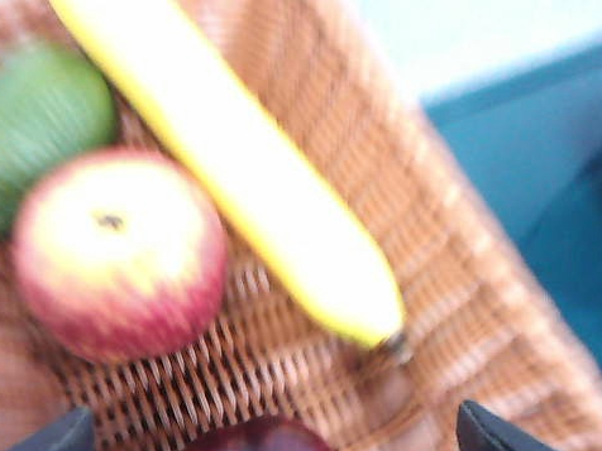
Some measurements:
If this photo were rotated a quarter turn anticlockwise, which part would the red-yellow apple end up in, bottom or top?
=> Bottom.
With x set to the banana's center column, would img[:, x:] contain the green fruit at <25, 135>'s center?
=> No.
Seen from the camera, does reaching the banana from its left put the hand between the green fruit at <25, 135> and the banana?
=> Yes.
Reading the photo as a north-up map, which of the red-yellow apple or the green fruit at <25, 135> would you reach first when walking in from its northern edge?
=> The green fruit.
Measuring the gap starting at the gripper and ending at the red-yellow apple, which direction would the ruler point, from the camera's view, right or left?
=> Left.
